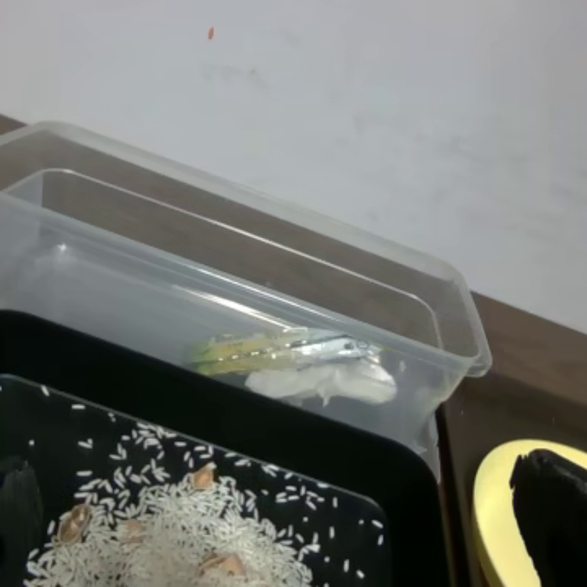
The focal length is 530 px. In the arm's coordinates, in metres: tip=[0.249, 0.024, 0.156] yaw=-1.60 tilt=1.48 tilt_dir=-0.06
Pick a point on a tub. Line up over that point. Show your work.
Tub: pixel (74, 229)
Where the gripper would land: below the image
Gap right in the image ≈ -0.084 m
Gap up in the image ≈ 0.182 m
Image right, in the arm's axes = (cos(yaw), sin(yaw)) = (cos(-1.60), sin(-1.60)) = (-0.029, -1.000)
Image up, in the arm's axes = (-sin(yaw), cos(yaw)) = (1.000, -0.029)
Move = gap right * image right + gap up * image up = -0.084 * (-0.029, -1.000) + 0.182 * (1.000, -0.029) = (0.184, 0.079) m
Goal = tip + move = (0.249, 0.024) + (0.184, 0.079) = (0.433, 0.103) m
Length of the move = sqrt(0.184^2 + 0.079^2) = 0.200 m
Lined up before the move (within 0.02 m)? 0.200 >= 0.02, so no
